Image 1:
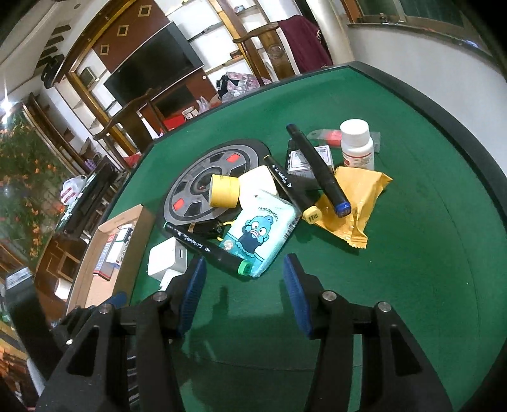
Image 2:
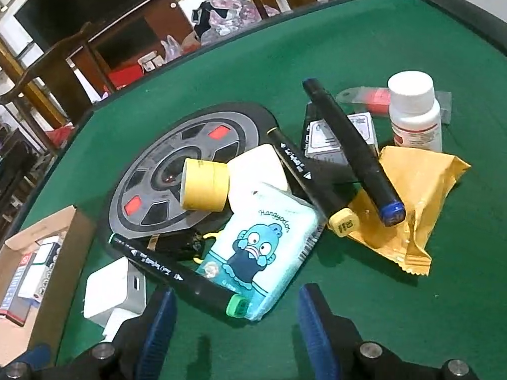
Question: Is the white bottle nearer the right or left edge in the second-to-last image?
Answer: right

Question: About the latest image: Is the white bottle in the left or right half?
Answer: right

